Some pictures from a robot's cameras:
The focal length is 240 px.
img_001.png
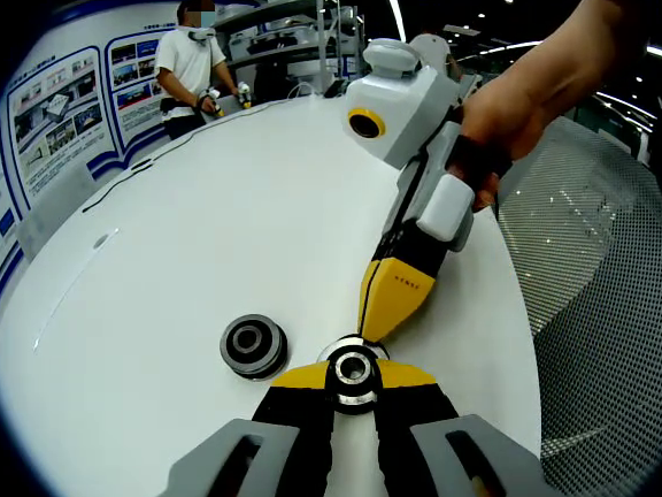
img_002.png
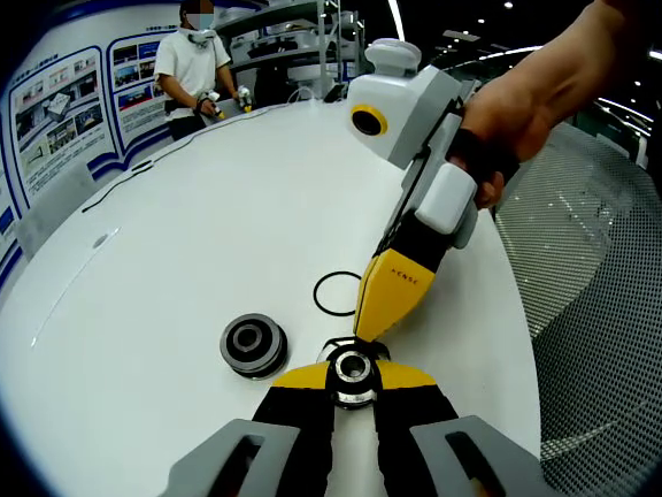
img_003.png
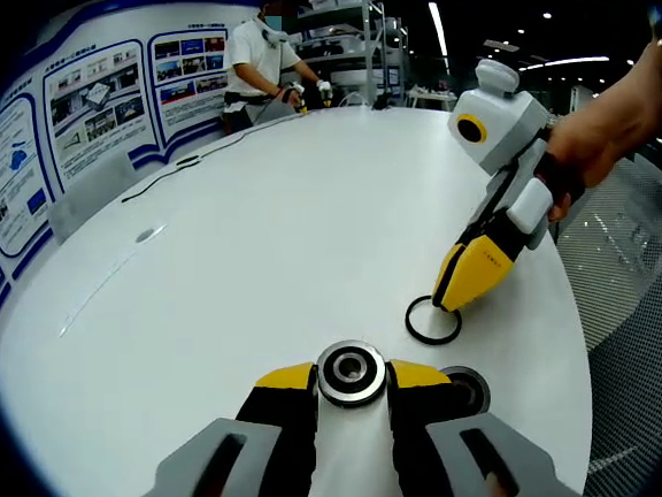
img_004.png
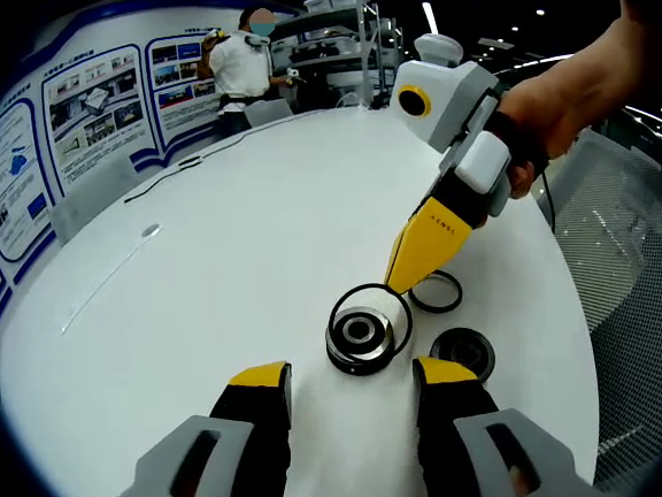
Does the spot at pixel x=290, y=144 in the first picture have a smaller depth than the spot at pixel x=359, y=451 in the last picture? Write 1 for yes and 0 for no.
0
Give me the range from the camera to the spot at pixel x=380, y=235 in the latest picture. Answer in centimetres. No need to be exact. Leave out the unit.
25
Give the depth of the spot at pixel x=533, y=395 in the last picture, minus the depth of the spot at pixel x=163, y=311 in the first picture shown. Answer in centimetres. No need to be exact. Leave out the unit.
-9
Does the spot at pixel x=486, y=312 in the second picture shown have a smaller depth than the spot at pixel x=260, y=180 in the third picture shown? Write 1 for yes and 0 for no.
1
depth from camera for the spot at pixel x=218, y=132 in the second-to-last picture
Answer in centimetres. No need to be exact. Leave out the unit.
212
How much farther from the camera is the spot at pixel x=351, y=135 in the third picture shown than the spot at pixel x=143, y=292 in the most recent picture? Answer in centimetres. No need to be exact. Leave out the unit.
44
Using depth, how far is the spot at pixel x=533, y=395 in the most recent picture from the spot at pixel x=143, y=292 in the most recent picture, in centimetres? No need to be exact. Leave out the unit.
38
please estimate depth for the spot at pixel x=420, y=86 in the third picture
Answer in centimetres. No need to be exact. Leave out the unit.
383
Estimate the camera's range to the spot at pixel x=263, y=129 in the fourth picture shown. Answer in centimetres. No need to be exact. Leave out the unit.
103
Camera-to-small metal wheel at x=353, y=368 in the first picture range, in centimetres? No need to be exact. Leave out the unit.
12
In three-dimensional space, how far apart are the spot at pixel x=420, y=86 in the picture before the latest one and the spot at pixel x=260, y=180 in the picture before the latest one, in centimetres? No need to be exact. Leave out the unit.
494
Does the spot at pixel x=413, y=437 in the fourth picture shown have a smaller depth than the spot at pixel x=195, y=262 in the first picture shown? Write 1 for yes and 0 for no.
1
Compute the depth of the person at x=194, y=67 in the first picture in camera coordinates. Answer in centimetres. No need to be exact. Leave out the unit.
95
